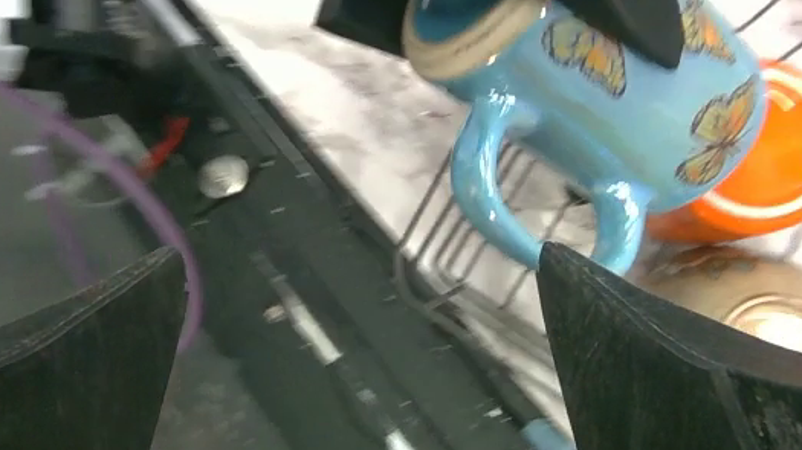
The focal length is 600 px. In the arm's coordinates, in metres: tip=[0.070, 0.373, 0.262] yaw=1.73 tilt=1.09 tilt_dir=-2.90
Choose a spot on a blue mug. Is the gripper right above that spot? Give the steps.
Blue mug: at (643, 136)
Going straight down, the gripper lands at: (441, 289)
Offset right in the picture: about 0.085 m
Offset up in the picture: about 0.042 m
Picture right, in the arm's axes = (cos(yaw), sin(yaw)) = (cos(1.73), sin(1.73)) = (-0.159, 0.987)
Picture up, in the arm's axes = (-sin(yaw), cos(yaw)) = (-0.987, -0.159)
Move = offset right * picture right + offset up * picture up = 0.085 * (-0.159, 0.987) + 0.042 * (-0.987, -0.159) = (-0.055, 0.077) m
Target = tip + move = (0.070, 0.373) + (-0.055, 0.077) = (0.015, 0.450) m
Distance to move = sqrt((-0.055)^2 + 0.077^2) = 0.095 m
Lined up (within 0.02 m)? 0.095 >= 0.02, so no
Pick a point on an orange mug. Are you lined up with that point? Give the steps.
Orange mug: at (796, 163)
Going straight down, the gripper lands at: (441, 289)
Offset right in the picture: about 0.171 m
Offset up in the picture: about 0.049 m
Picture right, in the arm's axes = (cos(yaw), sin(yaw)) = (cos(1.73), sin(1.73)) = (-0.159, 0.987)
Picture up, in the arm's axes = (-sin(yaw), cos(yaw)) = (-0.987, -0.159)
Move = offset right * picture right + offset up * picture up = 0.171 * (-0.159, 0.987) + 0.049 * (-0.987, -0.159) = (-0.076, 0.161) m
Target = tip + move = (0.070, 0.373) + (-0.076, 0.161) = (-0.006, 0.534) m
Distance to move = sqrt((-0.076)^2 + 0.161^2) = 0.178 m
Lined up (within 0.02 m)? 0.178 >= 0.02, so no
